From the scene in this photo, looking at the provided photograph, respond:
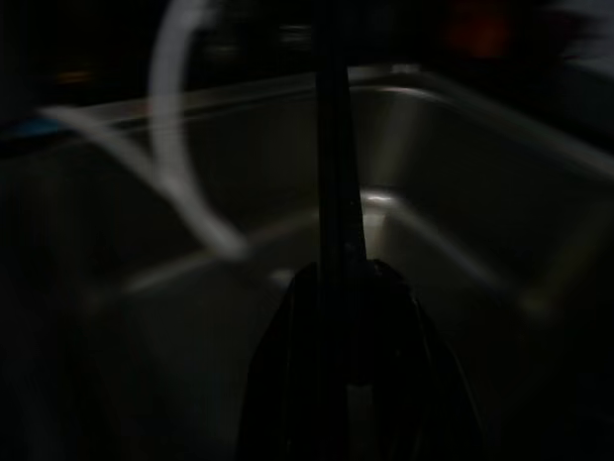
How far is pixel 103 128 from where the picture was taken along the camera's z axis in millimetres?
352

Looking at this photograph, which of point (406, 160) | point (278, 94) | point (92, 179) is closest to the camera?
point (92, 179)

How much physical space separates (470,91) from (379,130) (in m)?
0.126

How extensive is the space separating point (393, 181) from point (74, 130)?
16.44 inches

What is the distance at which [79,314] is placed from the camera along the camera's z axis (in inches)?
15.33

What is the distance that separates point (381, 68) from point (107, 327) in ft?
1.508

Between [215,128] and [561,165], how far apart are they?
38.2cm

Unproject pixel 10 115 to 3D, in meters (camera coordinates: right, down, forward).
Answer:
(-0.226, -0.088, 0.310)

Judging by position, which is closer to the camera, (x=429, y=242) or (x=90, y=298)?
(x=90, y=298)

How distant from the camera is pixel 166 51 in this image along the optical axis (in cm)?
29.8

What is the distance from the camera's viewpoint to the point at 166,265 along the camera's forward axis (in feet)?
1.561

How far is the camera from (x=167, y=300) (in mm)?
453

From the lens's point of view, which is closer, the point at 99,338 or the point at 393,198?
the point at 99,338

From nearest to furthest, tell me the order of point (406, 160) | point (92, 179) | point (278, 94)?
point (92, 179) < point (278, 94) < point (406, 160)

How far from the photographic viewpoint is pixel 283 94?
0.458 meters

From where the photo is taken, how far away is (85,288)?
0.394 meters

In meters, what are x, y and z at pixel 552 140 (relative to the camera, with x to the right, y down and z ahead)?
(0.279, -0.103, 0.452)

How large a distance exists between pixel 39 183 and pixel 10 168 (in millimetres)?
21

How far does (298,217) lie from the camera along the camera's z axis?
0.570 m

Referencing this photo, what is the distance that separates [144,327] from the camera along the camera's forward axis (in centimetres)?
42.5

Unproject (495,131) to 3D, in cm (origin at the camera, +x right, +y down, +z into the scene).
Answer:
(23.1, -12.2, 48.7)

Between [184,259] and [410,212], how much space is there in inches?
12.92
